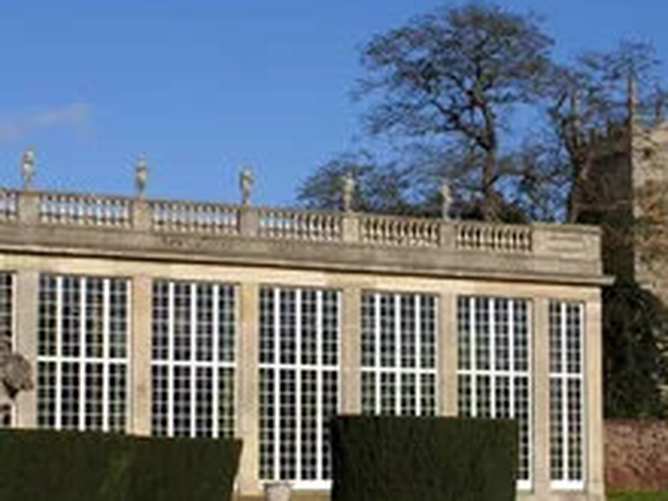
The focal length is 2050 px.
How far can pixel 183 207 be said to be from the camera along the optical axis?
4496cm

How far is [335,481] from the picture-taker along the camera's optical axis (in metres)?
20.4

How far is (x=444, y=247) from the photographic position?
47.8 meters

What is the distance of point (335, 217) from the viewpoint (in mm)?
47207

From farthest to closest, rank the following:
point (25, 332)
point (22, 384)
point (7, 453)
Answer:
point (25, 332), point (22, 384), point (7, 453)

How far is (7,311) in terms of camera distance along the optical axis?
42892mm

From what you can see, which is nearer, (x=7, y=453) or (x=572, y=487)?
(x=7, y=453)

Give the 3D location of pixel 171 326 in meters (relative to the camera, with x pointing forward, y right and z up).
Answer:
(44.67, -3.54, -1.66)

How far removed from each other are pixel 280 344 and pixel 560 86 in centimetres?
1877

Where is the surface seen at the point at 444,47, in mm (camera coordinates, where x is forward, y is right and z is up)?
(60574, 3275, 6006)

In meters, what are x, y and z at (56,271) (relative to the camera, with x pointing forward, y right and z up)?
(43.43, -5.88, -0.45)

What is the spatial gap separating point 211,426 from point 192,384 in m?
1.02

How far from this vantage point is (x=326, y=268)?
46.3 metres

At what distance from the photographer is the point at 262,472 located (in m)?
45.0

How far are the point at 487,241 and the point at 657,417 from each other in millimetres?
13338

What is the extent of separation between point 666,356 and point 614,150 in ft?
22.8

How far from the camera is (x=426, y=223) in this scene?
48030mm

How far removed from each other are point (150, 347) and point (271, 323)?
2.95 metres

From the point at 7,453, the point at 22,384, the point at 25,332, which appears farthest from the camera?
the point at 25,332

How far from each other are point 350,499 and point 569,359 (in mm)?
29670

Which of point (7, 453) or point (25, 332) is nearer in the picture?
point (7, 453)

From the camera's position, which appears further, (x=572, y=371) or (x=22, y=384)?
(x=572, y=371)

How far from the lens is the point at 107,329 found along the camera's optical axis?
144 feet
